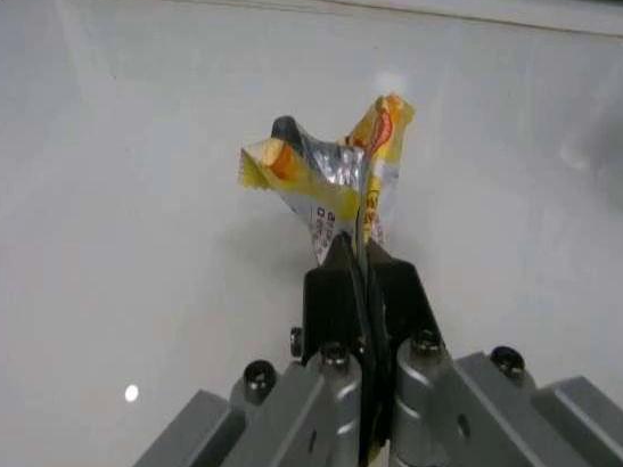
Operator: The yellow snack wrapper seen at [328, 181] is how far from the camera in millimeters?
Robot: 133 mm.
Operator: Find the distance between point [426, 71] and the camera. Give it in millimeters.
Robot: About 237 mm from the camera.
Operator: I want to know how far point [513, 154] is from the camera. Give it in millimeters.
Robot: 186 mm from the camera.
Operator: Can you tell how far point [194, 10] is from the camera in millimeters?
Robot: It's about 304 mm away.
